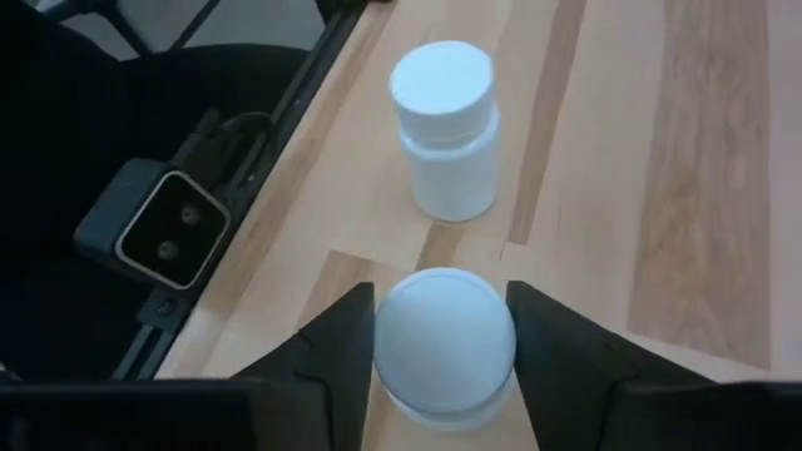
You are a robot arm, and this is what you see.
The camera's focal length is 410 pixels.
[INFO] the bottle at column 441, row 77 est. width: 1.5 inches
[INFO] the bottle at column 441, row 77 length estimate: 3.0 inches
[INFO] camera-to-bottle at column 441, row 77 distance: 5.4 inches
